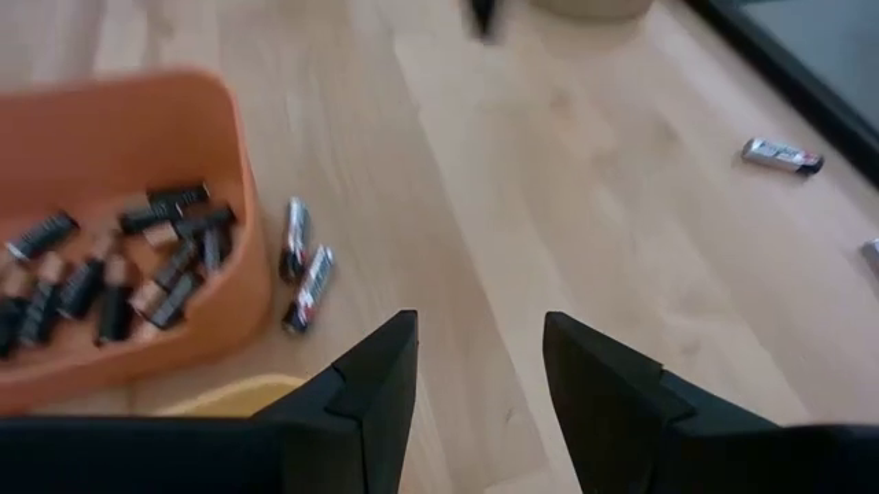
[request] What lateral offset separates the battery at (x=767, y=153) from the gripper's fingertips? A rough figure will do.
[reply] Right 9 inches.
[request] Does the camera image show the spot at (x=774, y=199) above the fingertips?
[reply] Yes.
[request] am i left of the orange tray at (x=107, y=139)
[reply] No.
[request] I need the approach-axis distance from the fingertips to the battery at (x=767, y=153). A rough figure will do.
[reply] Approx. 9 inches.
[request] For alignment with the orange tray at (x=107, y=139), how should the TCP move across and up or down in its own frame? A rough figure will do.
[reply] Left 8 inches and up 1 inch.
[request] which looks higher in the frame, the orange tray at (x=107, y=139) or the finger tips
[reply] The orange tray at (x=107, y=139) is higher in the frame.
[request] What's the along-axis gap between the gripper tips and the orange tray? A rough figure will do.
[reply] Approx. 6 inches.
